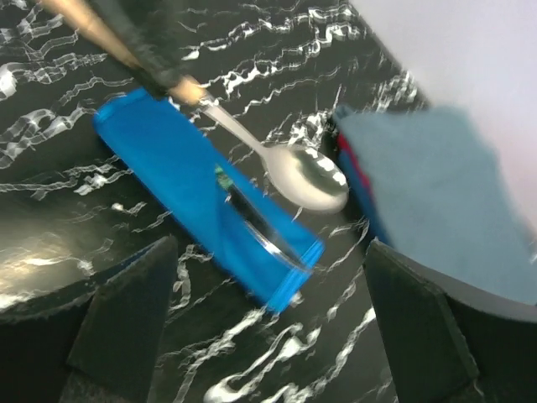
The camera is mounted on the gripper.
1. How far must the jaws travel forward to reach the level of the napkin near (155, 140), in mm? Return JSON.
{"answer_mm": 168}
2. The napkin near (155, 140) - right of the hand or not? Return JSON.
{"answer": false}
